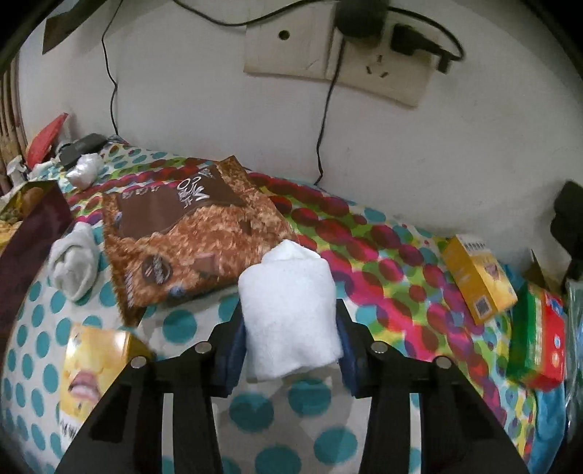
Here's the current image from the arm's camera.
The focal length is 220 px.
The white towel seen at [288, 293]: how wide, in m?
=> 0.044 m
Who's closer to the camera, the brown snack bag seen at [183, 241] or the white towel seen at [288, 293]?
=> the white towel
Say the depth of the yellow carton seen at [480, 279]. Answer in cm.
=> 13.8 cm
